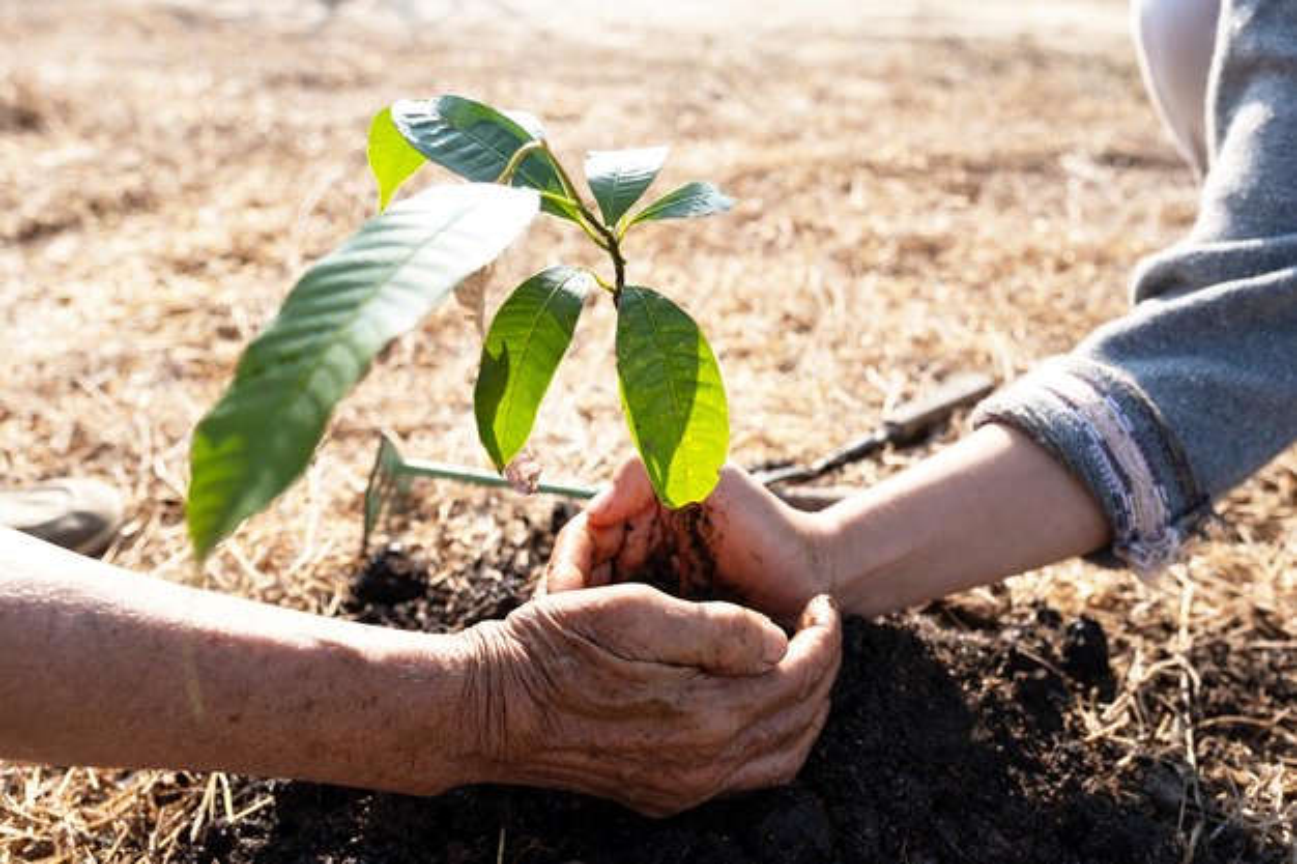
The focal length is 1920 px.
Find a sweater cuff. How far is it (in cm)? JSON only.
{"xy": [1109, 452], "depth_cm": 93.5}
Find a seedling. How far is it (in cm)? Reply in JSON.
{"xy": [516, 332], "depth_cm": 77.3}
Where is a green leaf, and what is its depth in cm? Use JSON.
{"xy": [338, 342], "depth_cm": 63.4}
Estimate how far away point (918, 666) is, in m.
0.967
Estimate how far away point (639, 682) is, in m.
0.835
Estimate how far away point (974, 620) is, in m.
1.052
